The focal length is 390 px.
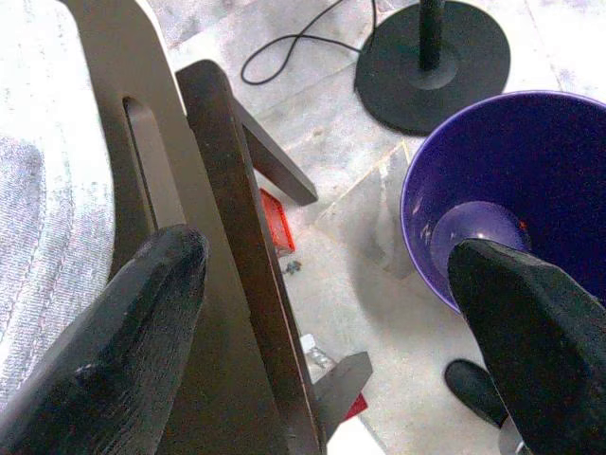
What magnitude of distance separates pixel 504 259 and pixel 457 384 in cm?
65.3

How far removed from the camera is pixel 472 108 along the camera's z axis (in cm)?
44.9

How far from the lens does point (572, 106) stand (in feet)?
1.39

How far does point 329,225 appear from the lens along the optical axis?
2.522ft

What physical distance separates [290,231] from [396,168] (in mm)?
244

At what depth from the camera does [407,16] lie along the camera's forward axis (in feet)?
2.56

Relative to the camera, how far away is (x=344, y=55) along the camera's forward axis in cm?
82.0

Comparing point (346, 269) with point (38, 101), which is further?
point (346, 269)

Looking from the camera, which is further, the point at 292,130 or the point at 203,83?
the point at 292,130

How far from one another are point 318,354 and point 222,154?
40.0 cm

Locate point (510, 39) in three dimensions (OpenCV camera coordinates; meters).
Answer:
(0.392, -0.367, 0.743)

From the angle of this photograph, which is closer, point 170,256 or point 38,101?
point 170,256

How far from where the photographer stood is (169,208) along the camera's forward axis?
0.21 metres

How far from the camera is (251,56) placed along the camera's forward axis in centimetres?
87.8

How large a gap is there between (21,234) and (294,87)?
31.25 inches

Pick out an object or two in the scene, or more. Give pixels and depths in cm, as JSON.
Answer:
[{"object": "dark table", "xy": [237, 217], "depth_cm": 34.1}]

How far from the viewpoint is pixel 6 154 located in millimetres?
114

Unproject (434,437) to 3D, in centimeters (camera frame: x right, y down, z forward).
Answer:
(21.3, 35.0, 65.1)
